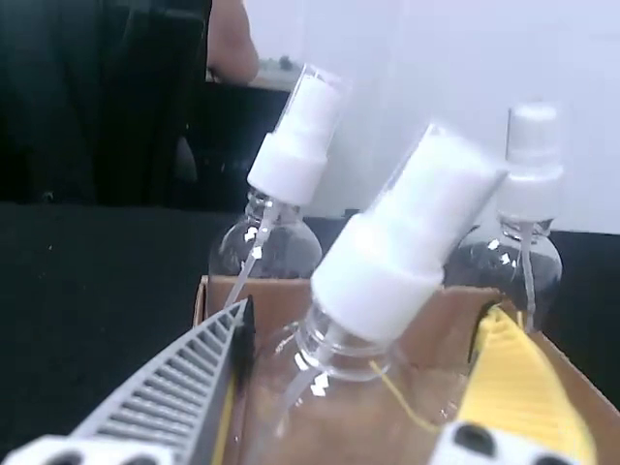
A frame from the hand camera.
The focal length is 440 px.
1. Am I right that the spot at (335, 29) is closer to the camera than the spot at (245, 330), or not?
a: No
b: Yes
a: No
2. Distance of the spot at (382, 127) from the lens?
a: 1.319 metres
b: 0.686 metres
a: 1.319 metres
3. Roughly how far is the spot at (539, 188) from the spot at (577, 346) in the actual scene?
a: 0.202 metres
b: 0.094 metres
c: 0.436 metres
d: 0.937 metres
a: 0.202 metres
4. Pick the nearer of the spot at (539, 188) and the spot at (301, 100).
a: the spot at (301, 100)
b: the spot at (539, 188)
a: the spot at (301, 100)
5. Say the depth of the spot at (577, 346).
a: 0.557 metres
b: 0.297 metres
b: 0.297 metres
6. From this vantage point, how far off is the spot at (504, 217)?
a: 0.165 metres
b: 0.251 metres
a: 0.165 metres
7. Any idea how far the spot at (245, 330) is from the spot at (335, 29)?
a: 2.712 metres
b: 1.430 metres
c: 5.144 metres
d: 9.757 metres
b: 1.430 metres
